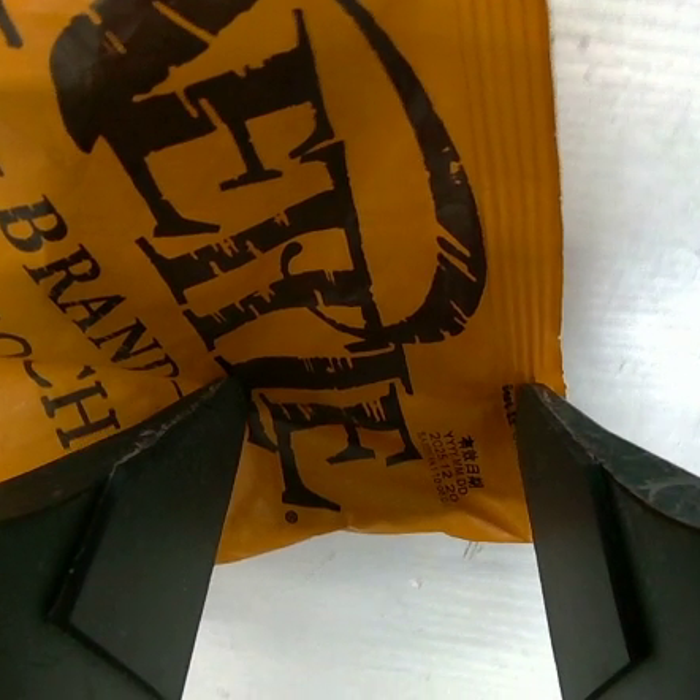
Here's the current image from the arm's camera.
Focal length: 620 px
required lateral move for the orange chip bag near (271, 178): Left.
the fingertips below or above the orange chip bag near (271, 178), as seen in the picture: Below.
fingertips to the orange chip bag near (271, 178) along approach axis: 2.1 centimetres.
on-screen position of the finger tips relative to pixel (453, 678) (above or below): Above.
